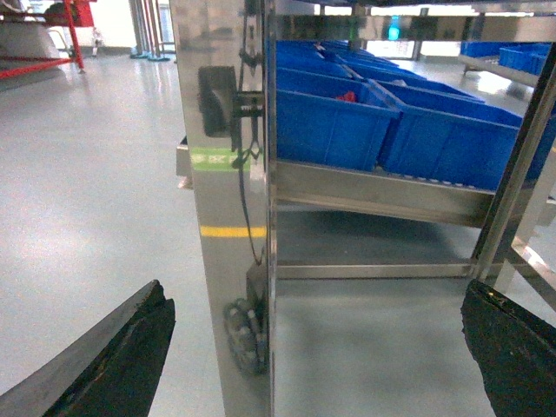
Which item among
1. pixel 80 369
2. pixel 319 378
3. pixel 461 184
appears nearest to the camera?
pixel 80 369

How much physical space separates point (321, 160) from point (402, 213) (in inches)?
9.88

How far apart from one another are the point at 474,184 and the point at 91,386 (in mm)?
1031

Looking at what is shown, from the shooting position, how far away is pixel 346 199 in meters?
0.878

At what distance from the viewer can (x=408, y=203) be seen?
88.8 cm

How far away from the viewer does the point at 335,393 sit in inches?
27.04

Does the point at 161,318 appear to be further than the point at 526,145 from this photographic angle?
No

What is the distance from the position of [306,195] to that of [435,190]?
0.323m

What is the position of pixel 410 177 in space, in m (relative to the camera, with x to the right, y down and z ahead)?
(0.321, -0.098, 0.888)

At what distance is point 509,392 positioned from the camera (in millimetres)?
82

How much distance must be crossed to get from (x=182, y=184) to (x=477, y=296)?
2.783ft

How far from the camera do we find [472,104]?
44.64 inches

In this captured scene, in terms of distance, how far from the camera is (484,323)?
0.297 ft

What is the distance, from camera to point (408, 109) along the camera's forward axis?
2.634 ft

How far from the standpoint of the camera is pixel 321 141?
84.2 centimetres

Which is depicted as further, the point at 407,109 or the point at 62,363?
the point at 407,109

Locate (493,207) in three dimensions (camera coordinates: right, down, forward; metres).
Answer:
(0.514, -0.022, 0.857)

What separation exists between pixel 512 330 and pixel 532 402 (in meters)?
0.015

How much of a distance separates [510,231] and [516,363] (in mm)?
857

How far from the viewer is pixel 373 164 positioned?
88.1cm

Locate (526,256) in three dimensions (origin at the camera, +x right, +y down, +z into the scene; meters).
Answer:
(0.531, 0.089, 0.759)

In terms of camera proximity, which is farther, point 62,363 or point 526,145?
point 526,145

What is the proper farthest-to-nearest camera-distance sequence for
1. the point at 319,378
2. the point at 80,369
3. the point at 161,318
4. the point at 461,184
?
the point at 461,184
the point at 319,378
the point at 161,318
the point at 80,369
